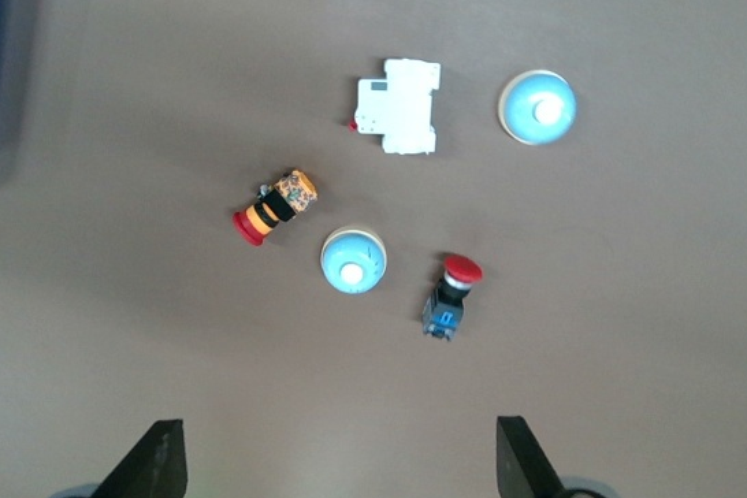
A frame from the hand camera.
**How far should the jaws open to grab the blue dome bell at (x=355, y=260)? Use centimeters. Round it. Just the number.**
6

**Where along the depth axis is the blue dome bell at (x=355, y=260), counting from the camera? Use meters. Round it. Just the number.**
0.48

